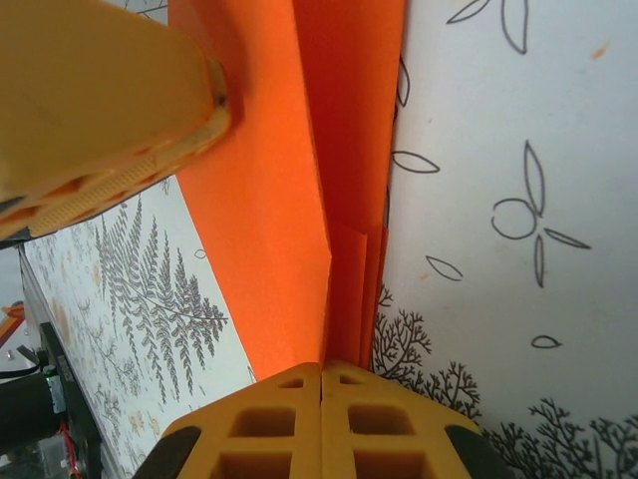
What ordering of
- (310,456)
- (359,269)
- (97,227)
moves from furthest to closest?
(97,227)
(359,269)
(310,456)

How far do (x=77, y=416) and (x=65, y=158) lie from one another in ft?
1.187

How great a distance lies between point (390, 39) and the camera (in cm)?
7.0

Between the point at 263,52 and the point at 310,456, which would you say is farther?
the point at 263,52

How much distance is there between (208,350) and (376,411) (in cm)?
9.1

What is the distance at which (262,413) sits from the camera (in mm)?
72

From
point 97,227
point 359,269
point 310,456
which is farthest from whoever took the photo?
point 97,227

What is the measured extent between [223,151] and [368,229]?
50mm

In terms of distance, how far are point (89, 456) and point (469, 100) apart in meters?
0.391

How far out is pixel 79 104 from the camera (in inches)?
2.40

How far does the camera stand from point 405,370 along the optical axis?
80 millimetres

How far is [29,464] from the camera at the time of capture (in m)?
0.645

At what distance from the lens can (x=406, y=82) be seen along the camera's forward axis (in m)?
0.071

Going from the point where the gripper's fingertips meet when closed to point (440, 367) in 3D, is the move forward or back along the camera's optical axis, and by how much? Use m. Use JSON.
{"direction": "back", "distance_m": 0.020}

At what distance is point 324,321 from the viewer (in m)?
0.085

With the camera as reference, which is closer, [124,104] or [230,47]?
[124,104]

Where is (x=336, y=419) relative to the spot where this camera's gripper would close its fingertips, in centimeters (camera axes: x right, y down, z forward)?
(0.2, -0.4, -2.8)

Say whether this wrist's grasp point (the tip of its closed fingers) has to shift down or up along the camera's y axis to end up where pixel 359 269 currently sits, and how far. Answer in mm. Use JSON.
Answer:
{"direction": "up", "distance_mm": 28}

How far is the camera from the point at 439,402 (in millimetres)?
75

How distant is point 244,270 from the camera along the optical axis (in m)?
0.114

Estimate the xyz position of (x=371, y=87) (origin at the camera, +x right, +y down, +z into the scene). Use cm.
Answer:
(1.0, -2.8, 7.3)

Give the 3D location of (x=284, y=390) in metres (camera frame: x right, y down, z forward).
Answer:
(-0.007, 0.029, 0.076)

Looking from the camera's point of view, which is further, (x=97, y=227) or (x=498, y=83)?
(x=97, y=227)

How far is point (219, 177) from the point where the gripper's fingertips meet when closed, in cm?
6.2

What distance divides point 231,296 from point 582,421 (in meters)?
0.093

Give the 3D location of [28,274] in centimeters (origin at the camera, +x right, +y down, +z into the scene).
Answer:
(-40.4, 5.0, 53.8)

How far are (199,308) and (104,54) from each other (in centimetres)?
10.2
